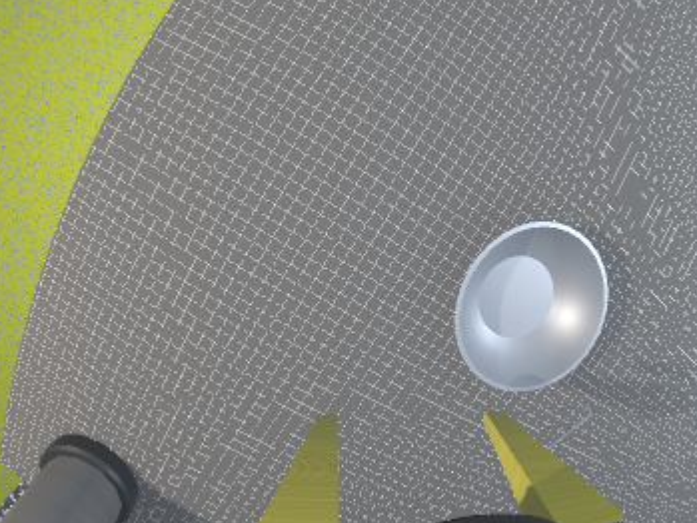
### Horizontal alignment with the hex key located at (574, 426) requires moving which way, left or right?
Right

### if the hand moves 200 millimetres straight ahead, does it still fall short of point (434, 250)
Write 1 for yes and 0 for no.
0

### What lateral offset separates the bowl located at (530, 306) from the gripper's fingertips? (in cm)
Right: 10.2 centimetres

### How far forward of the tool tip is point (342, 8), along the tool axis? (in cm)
12.5 centimetres

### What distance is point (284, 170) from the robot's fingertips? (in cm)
16.3 centimetres

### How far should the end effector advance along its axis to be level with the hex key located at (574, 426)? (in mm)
120 millimetres

